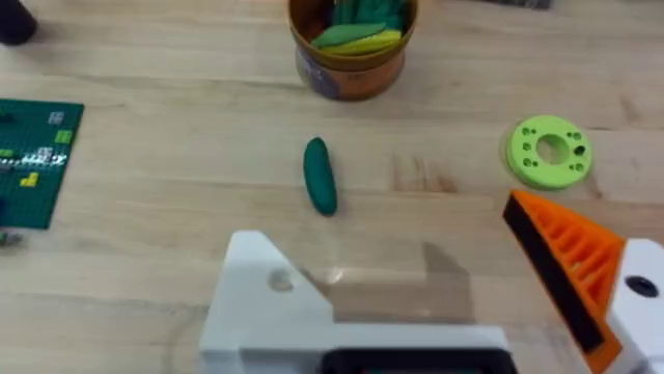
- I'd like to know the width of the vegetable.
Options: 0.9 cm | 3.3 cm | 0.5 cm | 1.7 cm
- 3.3 cm
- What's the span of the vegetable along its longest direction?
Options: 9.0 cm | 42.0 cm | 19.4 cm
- 9.0 cm
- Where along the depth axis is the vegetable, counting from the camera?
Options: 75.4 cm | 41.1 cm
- 41.1 cm
